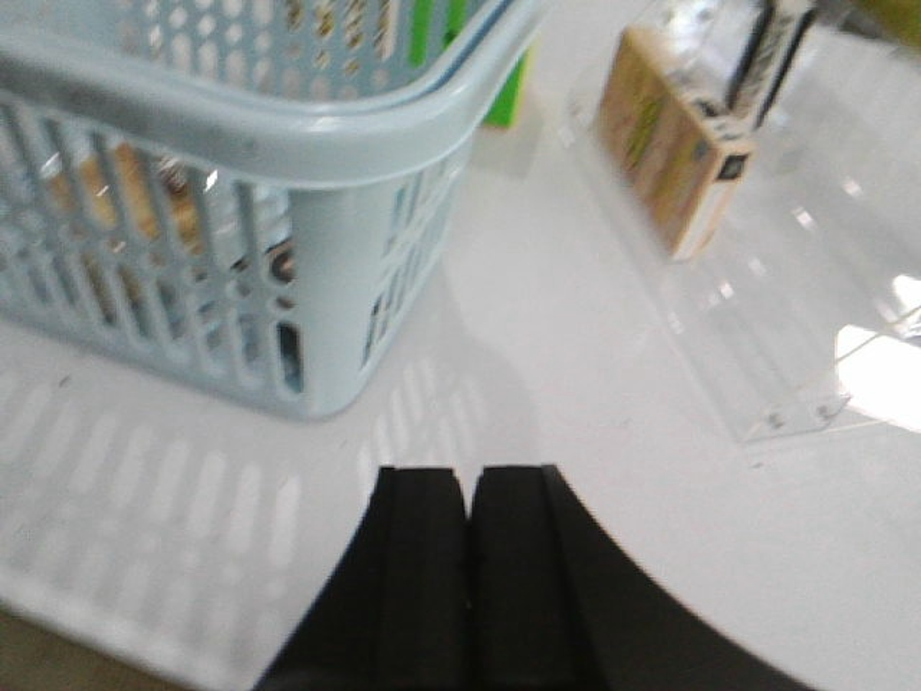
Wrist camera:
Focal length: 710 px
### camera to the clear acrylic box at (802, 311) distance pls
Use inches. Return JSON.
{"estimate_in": 18.2}

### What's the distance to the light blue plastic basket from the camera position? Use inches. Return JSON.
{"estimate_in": 9.3}

